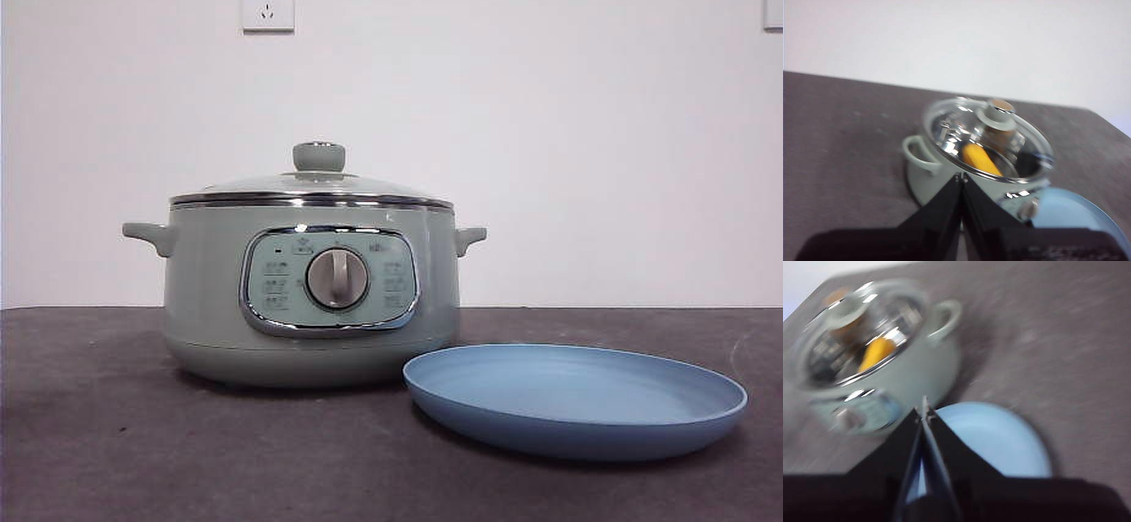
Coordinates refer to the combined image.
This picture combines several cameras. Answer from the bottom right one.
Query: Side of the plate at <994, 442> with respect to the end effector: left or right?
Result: right
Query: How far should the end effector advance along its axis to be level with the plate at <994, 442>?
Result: 8.3 inches
